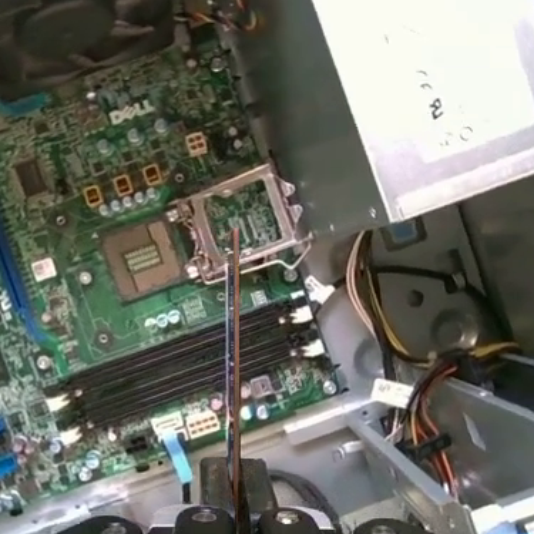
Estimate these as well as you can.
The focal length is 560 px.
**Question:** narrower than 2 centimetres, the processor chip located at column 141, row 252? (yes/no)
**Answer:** no

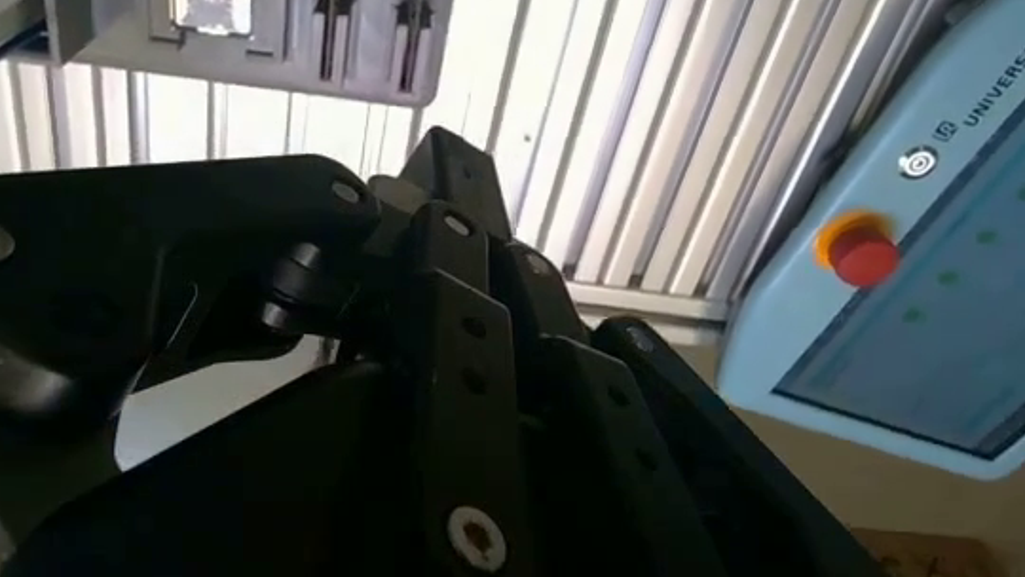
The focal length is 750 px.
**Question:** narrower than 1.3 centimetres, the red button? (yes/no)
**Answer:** no

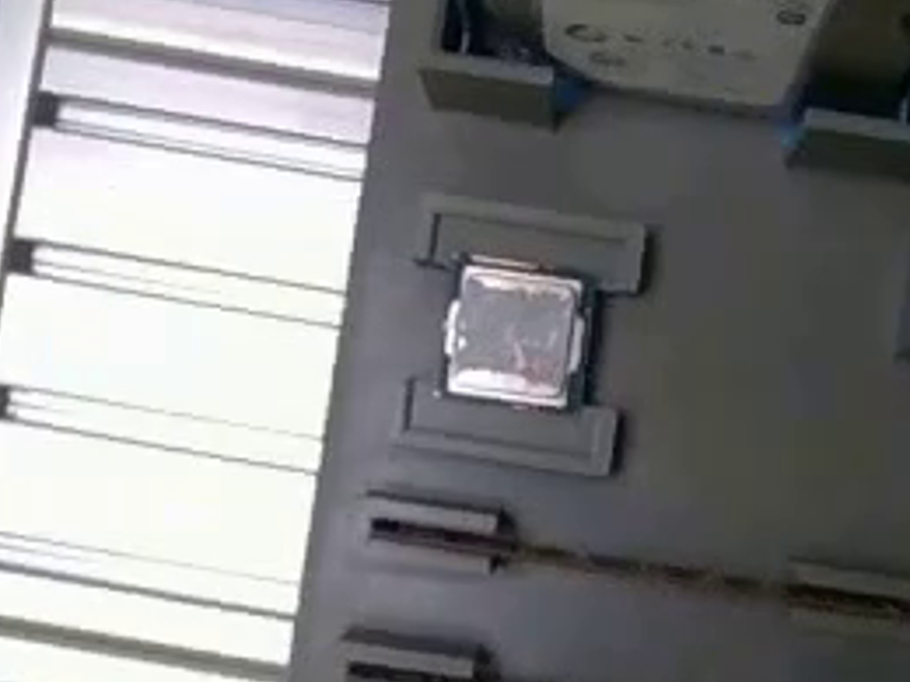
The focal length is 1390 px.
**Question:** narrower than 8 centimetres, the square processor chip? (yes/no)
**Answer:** yes

